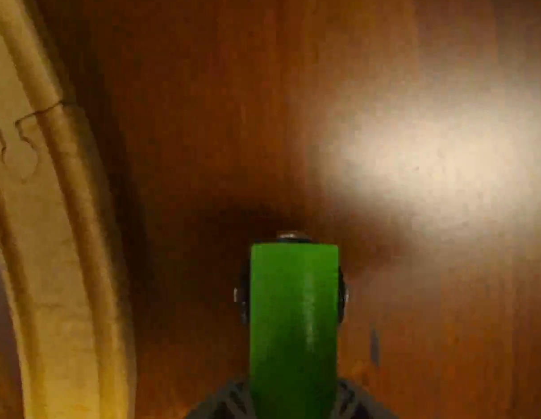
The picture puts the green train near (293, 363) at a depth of 10.9 cm.
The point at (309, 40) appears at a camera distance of 12.9 cm.
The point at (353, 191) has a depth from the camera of 13.6 cm.
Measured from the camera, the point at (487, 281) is 13.9 cm away.
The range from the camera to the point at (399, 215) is 13.7 cm.
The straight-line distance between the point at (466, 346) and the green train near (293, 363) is 7.4 cm.
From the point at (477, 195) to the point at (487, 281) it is 3.0 cm.
